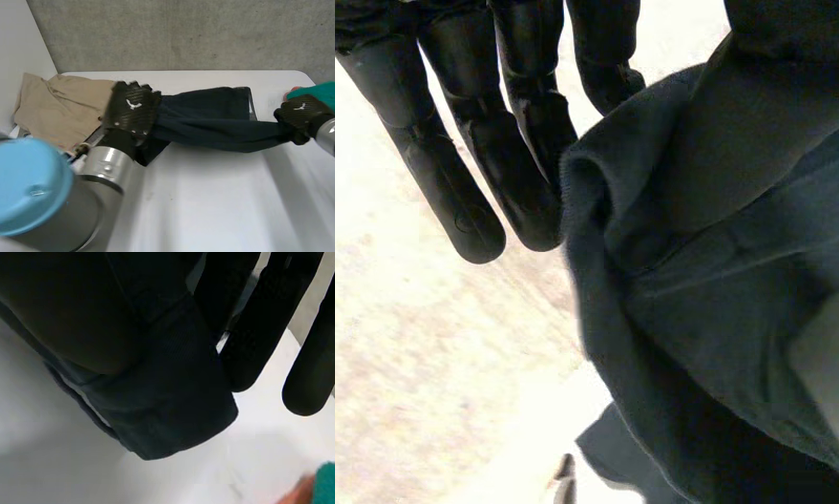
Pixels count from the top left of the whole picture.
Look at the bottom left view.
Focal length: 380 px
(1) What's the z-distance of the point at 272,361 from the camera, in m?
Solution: Around 0.535 m.
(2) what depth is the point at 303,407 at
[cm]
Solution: 12.6 cm or so.
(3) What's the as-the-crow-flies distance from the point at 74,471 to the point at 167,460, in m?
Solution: They're about 0.081 m apart.
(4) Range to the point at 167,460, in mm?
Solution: The camera is 297 mm from the point at 167,460.
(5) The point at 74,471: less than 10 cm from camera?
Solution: nope
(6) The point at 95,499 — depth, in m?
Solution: Maybe 0.240 m.
